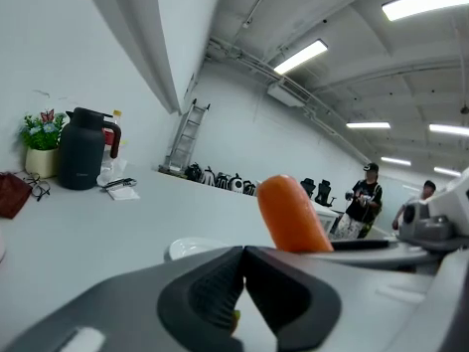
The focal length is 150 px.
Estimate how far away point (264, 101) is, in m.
3.707
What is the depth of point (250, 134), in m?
3.713
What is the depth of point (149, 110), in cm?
135.5
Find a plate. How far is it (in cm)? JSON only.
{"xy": [201, 247], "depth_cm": 30.3}
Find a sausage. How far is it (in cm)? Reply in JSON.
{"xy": [292, 213], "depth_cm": 11.2}
